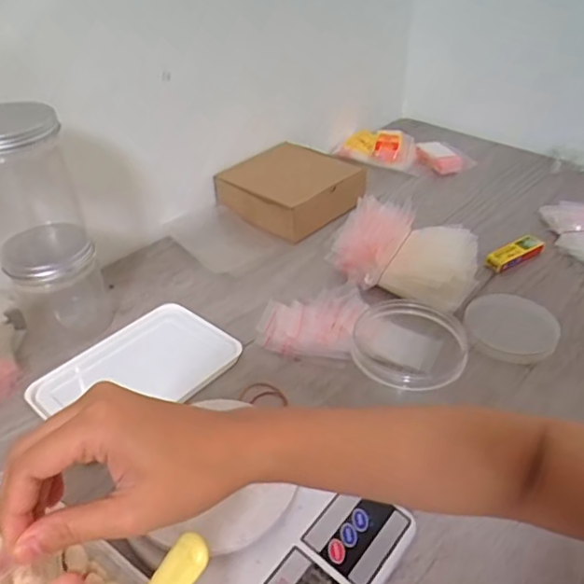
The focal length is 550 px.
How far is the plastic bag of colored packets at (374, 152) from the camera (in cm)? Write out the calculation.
Endpoints: (336, 147), (412, 164)
Real span ≈ 13.8 cm
Apparent span = √((412 - 336)² + (164 - 147)²) = 78 px
Distance from the camera = focal length · real span / apparent span = 550 · 13.8 / 78 = 97.3 cm
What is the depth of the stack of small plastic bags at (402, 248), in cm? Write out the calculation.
Endpoints: (335, 234), (476, 280)
Real span ≈ 18.3 cm
Apparent span = √((476 - 335)² + (280 - 234)²) = 148 px
Distance from the camera = focal length · real span / apparent span = 550 · 18.3 / 148 = 68.0 cm
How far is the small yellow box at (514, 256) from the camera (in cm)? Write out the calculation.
Endpoints: (487, 266), (541, 240)
Real span ≈ 7.8 cm
Apparent span = √((541 - 487)² + (266 - 240)²) = 60 px
Distance from the camera = focal length · real span / apparent span = 550 · 7.8 / 60 = 71.5 cm
